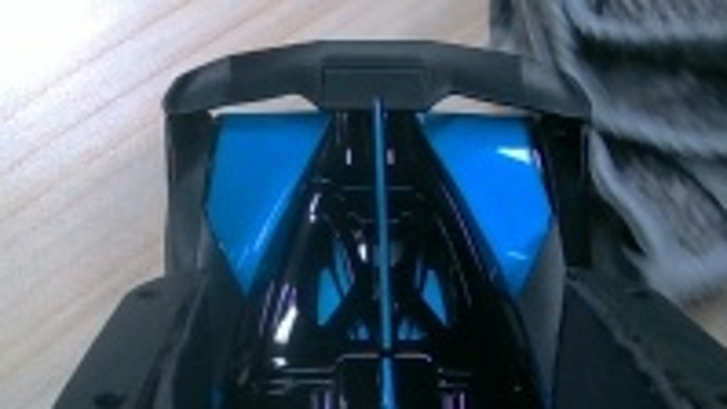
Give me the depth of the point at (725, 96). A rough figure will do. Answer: Roughly 14 cm from the viewpoint.
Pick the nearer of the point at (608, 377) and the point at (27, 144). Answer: Should be the point at (608, 377).
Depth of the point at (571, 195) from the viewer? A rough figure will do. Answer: Around 11 cm.
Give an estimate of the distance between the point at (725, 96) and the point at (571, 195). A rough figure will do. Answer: Best guess: 5 cm.
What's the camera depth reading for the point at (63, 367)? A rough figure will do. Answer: The depth is 13 cm.
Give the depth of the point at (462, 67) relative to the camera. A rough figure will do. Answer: Estimated at 12 cm.
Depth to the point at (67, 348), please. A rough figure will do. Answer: Roughly 14 cm.
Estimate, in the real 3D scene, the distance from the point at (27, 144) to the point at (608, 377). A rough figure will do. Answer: Estimated: 13 cm.
